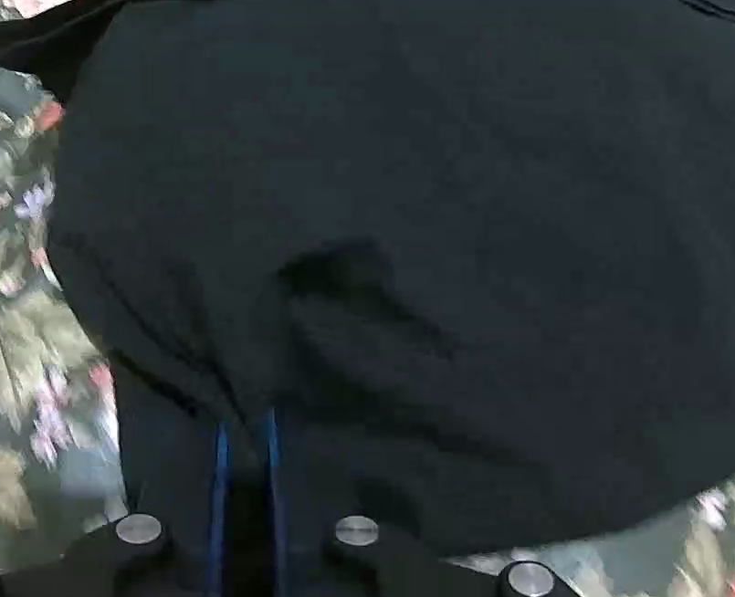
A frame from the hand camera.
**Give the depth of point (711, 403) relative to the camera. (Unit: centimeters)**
Close to 13.3 cm.

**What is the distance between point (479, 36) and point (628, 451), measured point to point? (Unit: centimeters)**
Just about 13.1 cm.

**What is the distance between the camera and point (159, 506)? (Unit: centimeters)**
The camera is 8.1 cm from point (159, 506).

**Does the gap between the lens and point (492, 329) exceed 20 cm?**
No

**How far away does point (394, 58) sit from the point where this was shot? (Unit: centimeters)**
16.0 cm from the camera.

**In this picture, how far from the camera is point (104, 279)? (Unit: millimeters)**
That's 134 mm.

